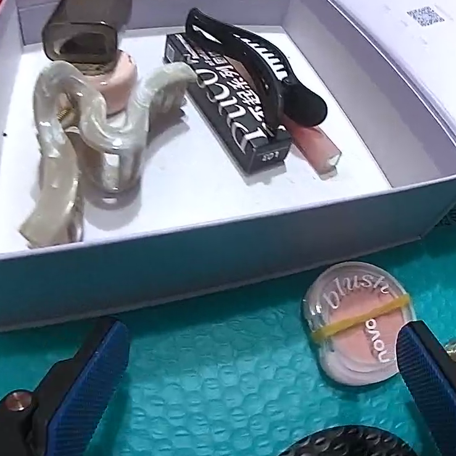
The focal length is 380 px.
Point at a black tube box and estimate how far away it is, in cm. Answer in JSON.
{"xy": [224, 115], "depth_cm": 19.7}
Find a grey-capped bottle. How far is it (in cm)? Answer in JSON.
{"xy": [89, 29], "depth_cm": 16.6}
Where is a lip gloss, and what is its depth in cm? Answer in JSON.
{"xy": [317, 143], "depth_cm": 20.6}
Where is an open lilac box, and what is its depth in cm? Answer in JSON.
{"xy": [200, 257], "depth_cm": 12.8}
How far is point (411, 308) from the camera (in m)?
0.161
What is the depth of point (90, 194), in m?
0.171
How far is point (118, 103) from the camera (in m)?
0.194
